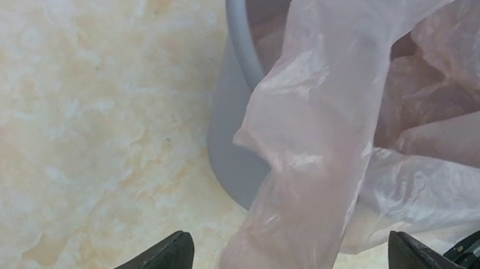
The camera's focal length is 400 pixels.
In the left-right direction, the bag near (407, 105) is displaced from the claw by 3.9 inches to the right.
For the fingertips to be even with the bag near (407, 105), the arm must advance 7.2 inches.
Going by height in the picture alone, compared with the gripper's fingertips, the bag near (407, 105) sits higher.
